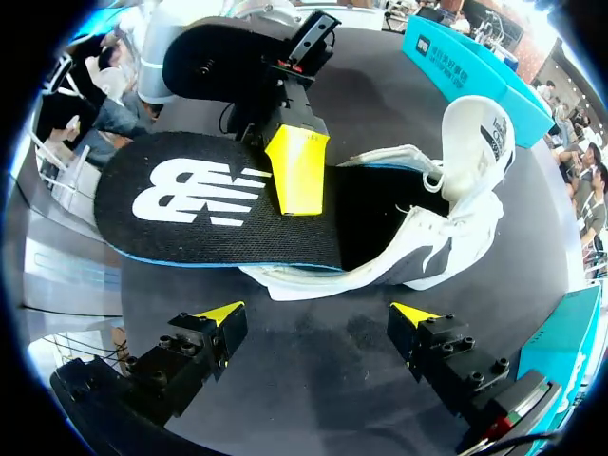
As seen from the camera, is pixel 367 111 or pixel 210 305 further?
pixel 367 111

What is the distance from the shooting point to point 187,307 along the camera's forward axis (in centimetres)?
19.3

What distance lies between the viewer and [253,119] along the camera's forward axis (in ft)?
0.396

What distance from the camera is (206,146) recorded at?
2.79 inches

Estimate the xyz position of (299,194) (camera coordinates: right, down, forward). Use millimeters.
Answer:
(-8, -18, 87)

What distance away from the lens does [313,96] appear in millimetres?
279

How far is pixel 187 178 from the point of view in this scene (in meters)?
0.062

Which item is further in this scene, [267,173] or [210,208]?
[267,173]

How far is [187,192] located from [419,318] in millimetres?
110

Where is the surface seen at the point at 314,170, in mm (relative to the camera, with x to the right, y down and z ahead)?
(-1, -29, 89)

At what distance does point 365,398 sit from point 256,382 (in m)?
0.125

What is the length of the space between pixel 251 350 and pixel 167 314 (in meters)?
0.124

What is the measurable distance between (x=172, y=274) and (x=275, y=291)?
0.145 metres

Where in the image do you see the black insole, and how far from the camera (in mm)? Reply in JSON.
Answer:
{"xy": [209, 214], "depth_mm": 65}

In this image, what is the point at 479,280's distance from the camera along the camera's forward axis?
0.196 meters

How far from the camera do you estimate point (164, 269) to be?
20.5 centimetres

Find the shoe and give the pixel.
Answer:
(478,143)

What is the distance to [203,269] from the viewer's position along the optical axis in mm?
206

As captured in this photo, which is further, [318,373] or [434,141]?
[434,141]
